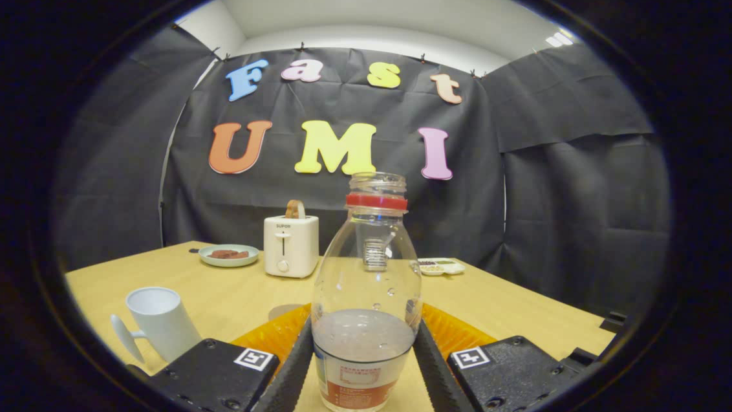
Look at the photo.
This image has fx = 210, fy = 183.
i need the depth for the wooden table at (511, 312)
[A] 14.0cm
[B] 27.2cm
B
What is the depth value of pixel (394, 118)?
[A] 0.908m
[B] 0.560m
A
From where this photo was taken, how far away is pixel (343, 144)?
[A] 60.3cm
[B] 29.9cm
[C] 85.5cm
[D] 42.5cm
C
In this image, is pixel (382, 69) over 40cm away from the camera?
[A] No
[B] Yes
B
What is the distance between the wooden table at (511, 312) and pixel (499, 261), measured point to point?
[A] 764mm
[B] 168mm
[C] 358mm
A
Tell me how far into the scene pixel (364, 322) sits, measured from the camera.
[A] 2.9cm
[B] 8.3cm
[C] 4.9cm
B
